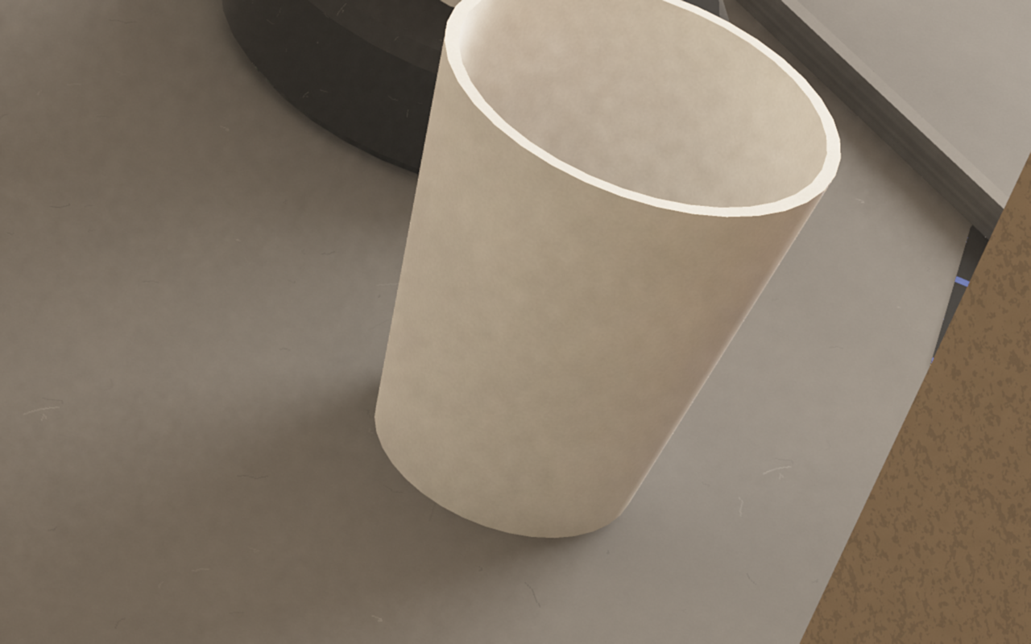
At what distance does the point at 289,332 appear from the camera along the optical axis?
0.799m

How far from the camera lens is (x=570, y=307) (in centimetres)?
72.0

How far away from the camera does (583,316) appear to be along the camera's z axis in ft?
2.365

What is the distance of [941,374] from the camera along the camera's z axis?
56.9 centimetres

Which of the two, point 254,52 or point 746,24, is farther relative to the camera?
point 746,24

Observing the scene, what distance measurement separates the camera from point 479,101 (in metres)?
0.711

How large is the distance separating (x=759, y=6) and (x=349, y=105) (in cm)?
16.8

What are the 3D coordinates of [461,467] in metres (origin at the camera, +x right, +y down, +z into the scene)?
(-0.012, 0.031, 0.756)

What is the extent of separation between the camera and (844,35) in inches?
38.88

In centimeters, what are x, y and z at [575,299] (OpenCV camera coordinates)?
(1.2, -0.5, 71.8)

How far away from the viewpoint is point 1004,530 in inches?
22.08

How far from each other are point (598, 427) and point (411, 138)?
0.460ft

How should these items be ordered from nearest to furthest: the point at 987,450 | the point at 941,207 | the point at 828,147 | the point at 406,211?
the point at 987,450
the point at 828,147
the point at 406,211
the point at 941,207

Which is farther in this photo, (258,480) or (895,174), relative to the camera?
(895,174)

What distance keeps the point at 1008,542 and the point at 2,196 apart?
1.057 ft

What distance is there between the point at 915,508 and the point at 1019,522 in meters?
0.024

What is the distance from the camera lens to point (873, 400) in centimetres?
85.0
